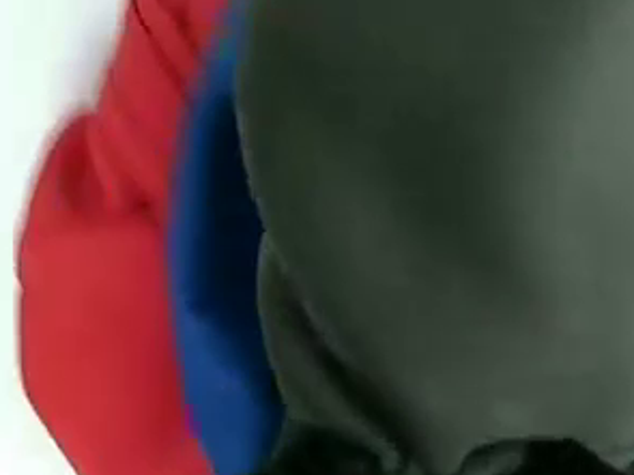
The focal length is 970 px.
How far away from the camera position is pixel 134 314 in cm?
19.3

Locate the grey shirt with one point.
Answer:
(611, 130)

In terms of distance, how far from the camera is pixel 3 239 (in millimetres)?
227

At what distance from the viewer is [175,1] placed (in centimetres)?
18.6

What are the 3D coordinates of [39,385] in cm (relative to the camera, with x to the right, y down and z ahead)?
(-5.3, 2.9, 19.7)

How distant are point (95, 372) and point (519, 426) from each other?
0.357 ft

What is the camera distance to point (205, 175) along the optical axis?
0.17 m

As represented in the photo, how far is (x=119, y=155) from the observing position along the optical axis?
0.623 ft

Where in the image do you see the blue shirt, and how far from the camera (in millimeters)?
[222, 366], 167 millimeters

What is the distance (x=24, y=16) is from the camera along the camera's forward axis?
225 millimetres

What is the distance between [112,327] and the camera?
0.19 meters

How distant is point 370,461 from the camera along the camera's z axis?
0.12 m

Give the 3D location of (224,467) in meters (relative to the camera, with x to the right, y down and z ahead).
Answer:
(-0.016, 0.039, 0.168)
